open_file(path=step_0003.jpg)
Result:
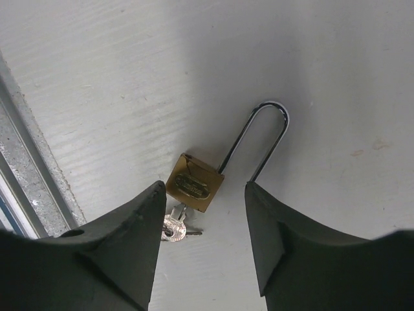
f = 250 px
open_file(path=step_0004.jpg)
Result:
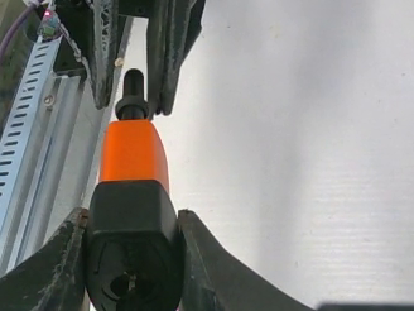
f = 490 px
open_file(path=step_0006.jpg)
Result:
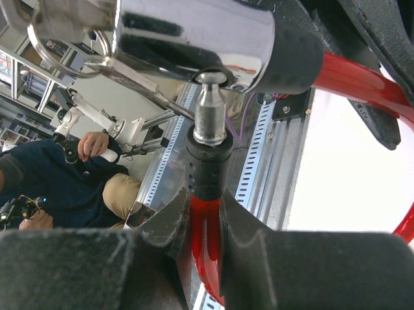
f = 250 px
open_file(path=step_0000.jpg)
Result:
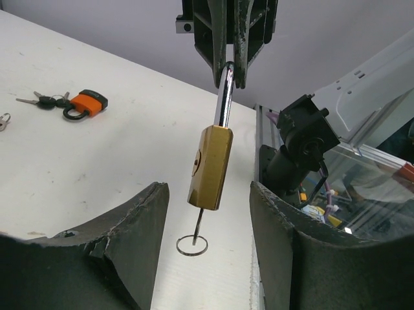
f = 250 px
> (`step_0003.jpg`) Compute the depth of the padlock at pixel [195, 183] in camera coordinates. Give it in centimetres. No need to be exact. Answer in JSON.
{"answer_cm": 15}
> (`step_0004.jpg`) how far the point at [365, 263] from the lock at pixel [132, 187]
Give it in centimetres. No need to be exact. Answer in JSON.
{"answer_cm": 24}
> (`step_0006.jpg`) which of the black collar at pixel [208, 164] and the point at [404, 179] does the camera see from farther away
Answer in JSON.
{"answer": "point at [404, 179]"}
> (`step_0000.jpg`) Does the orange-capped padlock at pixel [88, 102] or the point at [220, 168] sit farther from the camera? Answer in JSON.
{"answer": "orange-capped padlock at pixel [88, 102]"}
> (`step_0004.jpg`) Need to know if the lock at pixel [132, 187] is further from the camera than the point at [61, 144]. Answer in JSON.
{"answer": false}
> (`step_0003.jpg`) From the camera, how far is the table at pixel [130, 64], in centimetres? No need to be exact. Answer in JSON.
{"answer_cm": 15}
